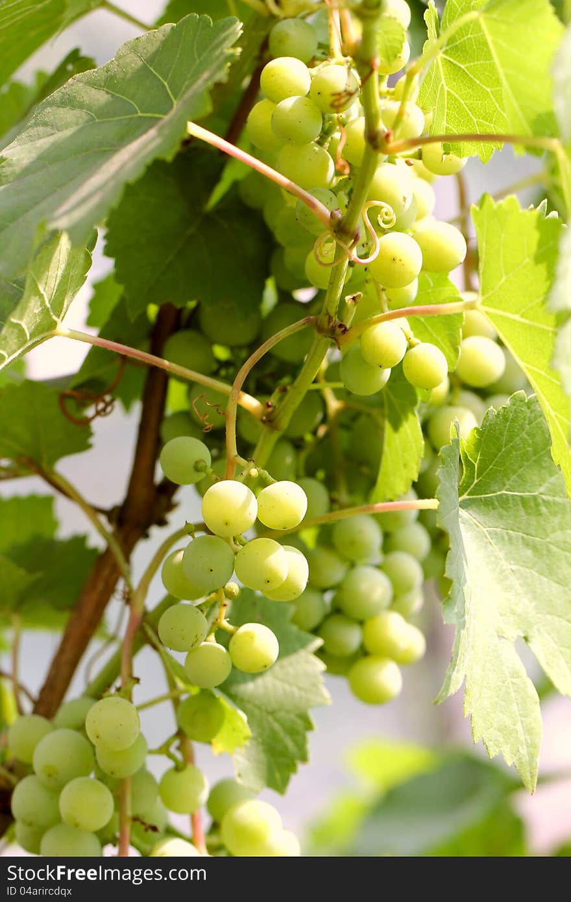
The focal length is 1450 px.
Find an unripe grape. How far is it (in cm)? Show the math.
Location: (376, 679)
Endpoints: (349, 672), (401, 687)
Apparent span = sqrt((401 - 349)^2 + (687 - 672)^2) = 54 px
True span: about 1.8 cm
Depth = focal length * true span / apparent span = 1450 * 1.8 / 54 = 48.3 cm
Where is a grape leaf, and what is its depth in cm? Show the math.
Location: (526, 301)
Endpoints: (501, 201), (569, 488)
Apparent span = sqrt((569 - 501)^2 + (488 - 201)^2) = 295 px
True span: about 7.3 cm
Depth = focal length * true span / apparent span = 1450 * 7.3 / 295 = 35.9 cm
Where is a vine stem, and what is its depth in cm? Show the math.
Location: (163, 365)
Endpoints: (60, 326), (263, 406)
Apparent span = sqrt((263 - 60)^2 + (406 - 326)^2) = 218 px
True span: about 5.6 cm
Depth = focal length * true span / apparent span = 1450 * 5.6 / 218 = 37.2 cm
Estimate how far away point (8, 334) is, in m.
0.369
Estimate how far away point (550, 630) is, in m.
0.399
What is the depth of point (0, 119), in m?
0.553
